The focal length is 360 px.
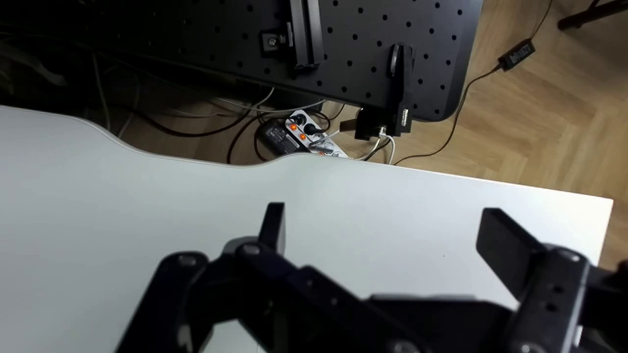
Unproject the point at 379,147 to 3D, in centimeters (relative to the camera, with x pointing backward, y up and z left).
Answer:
(-130.1, 11.0, -23.1)

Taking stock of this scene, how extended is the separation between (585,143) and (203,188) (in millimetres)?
1641

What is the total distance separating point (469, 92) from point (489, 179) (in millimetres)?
349

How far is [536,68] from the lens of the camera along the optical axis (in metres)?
1.400

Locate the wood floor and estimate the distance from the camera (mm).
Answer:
[539,138], 1441 mm

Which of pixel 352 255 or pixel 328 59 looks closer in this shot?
pixel 328 59

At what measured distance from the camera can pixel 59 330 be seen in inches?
16.34

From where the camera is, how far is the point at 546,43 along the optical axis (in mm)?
1396

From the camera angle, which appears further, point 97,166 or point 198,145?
point 198,145

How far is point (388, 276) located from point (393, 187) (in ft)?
0.406

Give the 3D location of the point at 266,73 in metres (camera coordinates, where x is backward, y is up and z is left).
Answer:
(-0.414, 0.121, 0.057)

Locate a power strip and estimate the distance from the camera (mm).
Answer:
(314, 134), 1162 mm

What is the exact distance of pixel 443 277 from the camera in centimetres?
50.7

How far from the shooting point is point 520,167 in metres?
1.441

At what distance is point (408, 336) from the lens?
0.237ft

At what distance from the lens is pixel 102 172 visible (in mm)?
403

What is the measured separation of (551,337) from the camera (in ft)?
0.239

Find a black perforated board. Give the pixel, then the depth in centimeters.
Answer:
(363,54), 42.9 centimeters

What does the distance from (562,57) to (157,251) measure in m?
1.622

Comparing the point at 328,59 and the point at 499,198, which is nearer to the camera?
the point at 328,59
